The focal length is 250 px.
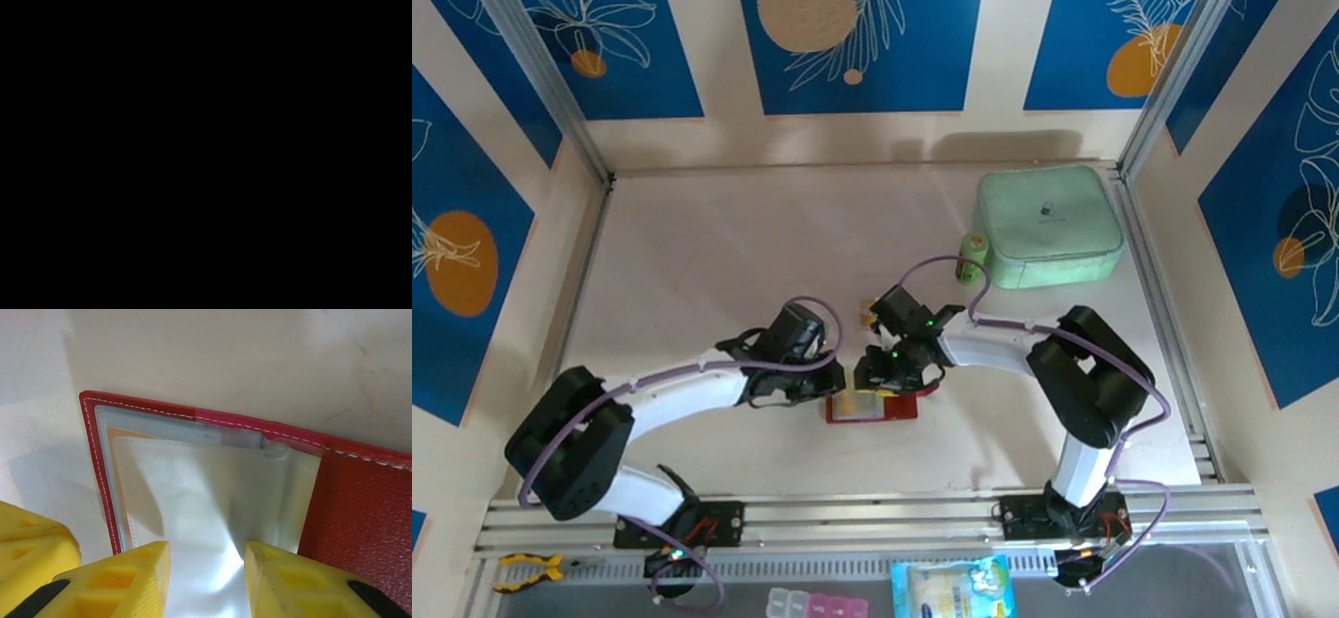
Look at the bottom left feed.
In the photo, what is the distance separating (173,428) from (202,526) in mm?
41

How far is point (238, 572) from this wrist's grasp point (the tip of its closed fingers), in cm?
1.7

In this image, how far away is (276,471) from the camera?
7.5 centimetres

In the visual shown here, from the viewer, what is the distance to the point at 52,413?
139 mm

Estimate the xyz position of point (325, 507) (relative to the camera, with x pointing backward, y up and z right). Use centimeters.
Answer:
(-7.2, -1.3, 3.4)

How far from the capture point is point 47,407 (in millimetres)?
139

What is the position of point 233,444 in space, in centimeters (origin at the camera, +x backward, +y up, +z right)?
(-7.9, 0.6, 0.9)

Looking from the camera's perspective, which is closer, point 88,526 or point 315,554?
point 315,554

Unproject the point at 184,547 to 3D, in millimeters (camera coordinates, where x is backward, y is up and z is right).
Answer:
(-113, -37, -9)

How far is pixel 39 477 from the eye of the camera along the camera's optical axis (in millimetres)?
185

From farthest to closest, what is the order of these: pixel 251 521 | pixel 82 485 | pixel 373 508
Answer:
1. pixel 82 485
2. pixel 251 521
3. pixel 373 508

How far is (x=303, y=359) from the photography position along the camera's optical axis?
2.50 inches

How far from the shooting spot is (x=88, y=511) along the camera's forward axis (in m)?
0.16

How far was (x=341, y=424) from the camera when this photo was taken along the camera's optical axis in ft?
0.21

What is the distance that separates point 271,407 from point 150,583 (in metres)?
0.06

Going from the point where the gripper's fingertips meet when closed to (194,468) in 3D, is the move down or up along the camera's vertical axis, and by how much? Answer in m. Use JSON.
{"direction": "up", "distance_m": 0.032}

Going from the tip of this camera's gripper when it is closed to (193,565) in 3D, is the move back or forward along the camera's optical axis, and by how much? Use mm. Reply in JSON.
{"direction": "forward", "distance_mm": 21}

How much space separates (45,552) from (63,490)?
10.2cm

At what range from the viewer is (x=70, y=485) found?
16.2 cm

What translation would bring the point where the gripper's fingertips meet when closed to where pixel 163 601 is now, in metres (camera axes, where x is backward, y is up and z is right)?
(0.012, -0.011, -0.015)

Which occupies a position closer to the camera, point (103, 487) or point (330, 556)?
point (330, 556)

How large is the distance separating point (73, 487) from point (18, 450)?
6.4 centimetres

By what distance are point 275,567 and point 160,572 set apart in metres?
0.04

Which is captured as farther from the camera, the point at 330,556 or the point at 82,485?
the point at 82,485

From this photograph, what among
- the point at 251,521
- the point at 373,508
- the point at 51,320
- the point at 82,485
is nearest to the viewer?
the point at 373,508

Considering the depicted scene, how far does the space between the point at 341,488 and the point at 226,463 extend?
1.34 inches

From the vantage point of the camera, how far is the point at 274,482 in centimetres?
7.7
